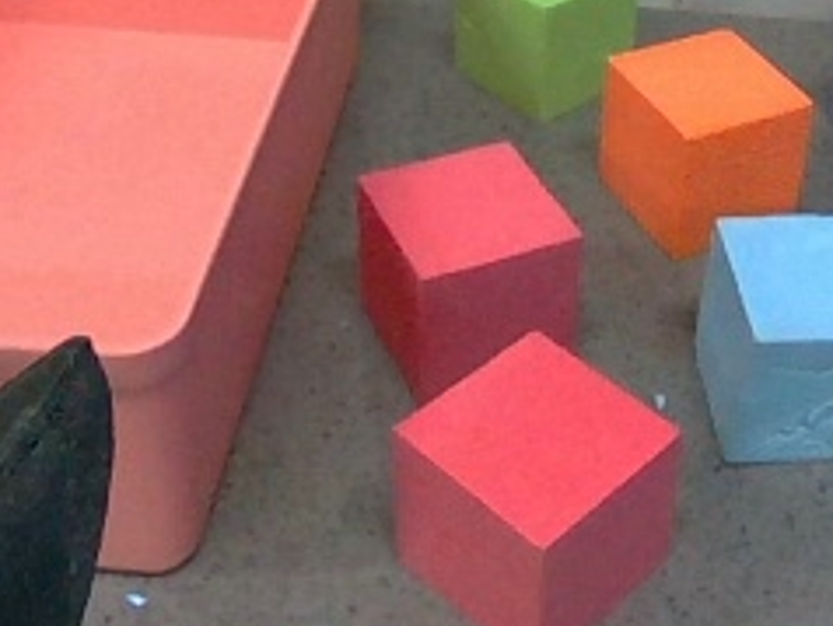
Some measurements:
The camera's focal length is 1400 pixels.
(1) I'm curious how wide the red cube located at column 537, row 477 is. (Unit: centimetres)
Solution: 7.9cm
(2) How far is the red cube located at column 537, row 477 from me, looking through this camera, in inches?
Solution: 14.9in
